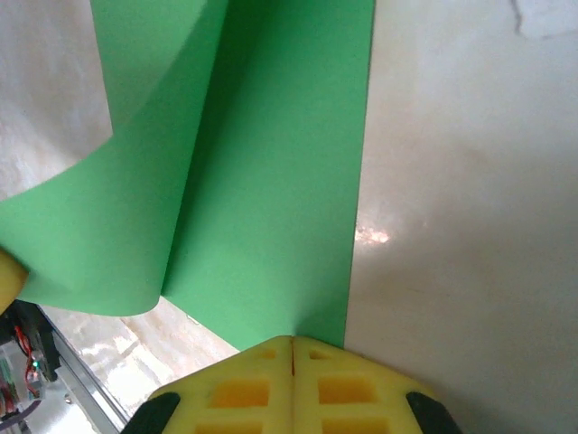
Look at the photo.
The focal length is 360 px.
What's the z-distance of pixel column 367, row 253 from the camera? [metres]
0.071m
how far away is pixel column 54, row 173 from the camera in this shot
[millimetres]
185mm
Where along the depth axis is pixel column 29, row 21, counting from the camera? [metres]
0.150m
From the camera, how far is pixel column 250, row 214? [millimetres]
91mm
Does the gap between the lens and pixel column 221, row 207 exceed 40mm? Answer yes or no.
yes
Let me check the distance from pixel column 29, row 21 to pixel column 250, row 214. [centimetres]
14.4cm
